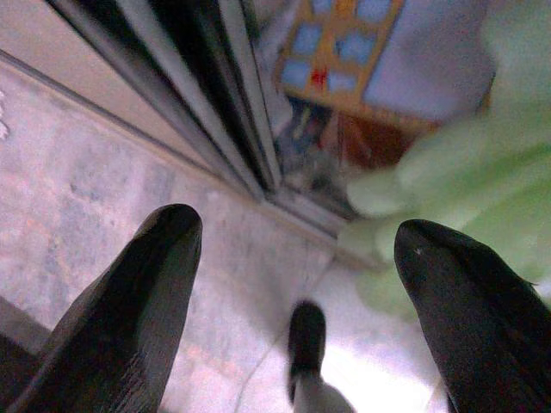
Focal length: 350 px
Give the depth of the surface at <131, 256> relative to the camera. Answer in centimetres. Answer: Approx. 7.1 centimetres.
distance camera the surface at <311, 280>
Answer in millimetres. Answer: Approx. 682 millimetres.
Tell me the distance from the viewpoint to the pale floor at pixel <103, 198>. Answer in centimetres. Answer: Approx. 75.2 centimetres.
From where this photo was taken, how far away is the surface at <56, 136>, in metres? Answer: Approx. 0.781 metres.
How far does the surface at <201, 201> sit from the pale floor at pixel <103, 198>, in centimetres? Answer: Approx. 21.8 centimetres.
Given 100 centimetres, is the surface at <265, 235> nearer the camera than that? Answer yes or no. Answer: Yes.
